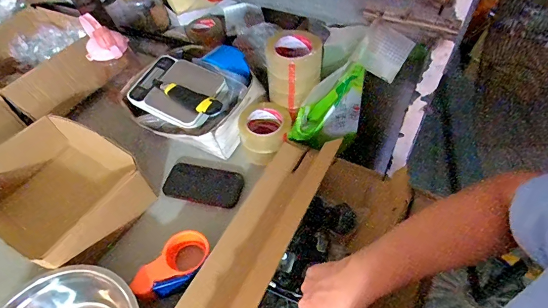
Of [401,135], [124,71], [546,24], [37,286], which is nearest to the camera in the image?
[546,24]

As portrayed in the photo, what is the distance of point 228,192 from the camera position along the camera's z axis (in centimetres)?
70.6

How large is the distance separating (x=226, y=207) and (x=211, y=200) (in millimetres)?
38

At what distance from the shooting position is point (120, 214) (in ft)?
2.14

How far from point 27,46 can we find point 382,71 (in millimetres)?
1041

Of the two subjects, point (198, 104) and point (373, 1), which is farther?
point (198, 104)

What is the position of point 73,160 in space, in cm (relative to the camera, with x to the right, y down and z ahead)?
(-46.9, 1.5, 78.4)

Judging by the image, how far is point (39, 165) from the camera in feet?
2.48

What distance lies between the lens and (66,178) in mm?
756

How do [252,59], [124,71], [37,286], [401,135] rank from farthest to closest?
[252,59]
[124,71]
[401,135]
[37,286]

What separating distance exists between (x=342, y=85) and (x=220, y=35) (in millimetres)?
569

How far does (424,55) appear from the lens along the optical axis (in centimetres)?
58.1

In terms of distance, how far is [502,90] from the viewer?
22.89 inches

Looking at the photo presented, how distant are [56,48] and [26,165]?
444mm

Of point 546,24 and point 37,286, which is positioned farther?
point 37,286

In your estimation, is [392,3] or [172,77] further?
[172,77]

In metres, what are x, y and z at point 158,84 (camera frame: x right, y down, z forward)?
(-0.264, -0.160, 0.766)

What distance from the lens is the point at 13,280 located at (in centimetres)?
60.4

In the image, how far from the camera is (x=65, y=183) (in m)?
0.75

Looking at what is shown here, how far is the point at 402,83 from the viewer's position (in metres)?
0.65

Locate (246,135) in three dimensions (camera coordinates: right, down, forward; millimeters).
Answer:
(-58, -40, 709)

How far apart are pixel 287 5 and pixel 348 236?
1.496ft

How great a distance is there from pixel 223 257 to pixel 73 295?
247 millimetres
